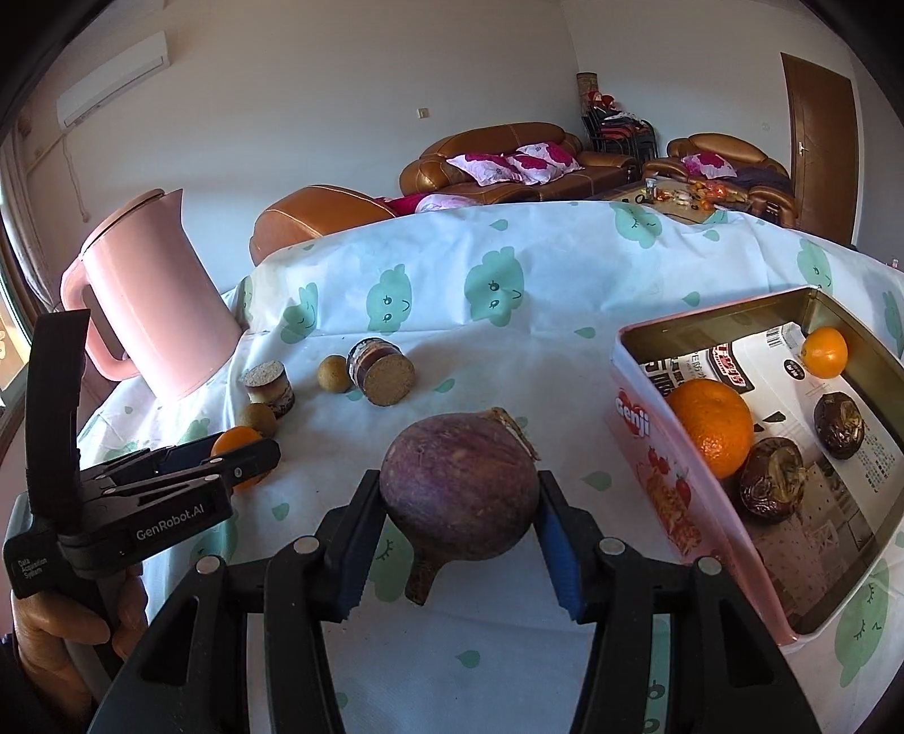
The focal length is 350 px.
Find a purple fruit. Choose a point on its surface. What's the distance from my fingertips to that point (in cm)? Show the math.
Where the fingertips would meet: at (458, 484), depth ≈ 12.9 cm
Purple fruit: at (459, 488), depth ≈ 9.0 cm
Ahead = object depth − fingertip depth = 9.0 − 12.9 = -3.9 cm
Right of the fingertips ≈ 0.0 cm
Down from the fingertips ≈ -1.0 cm
Straight-line distance = √(ahead² + right² + down²) = √((-3.9)² + 0.0² + (-1.0)²) = 4.0 cm
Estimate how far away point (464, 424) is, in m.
0.103
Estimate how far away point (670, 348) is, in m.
0.159
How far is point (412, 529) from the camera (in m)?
0.092
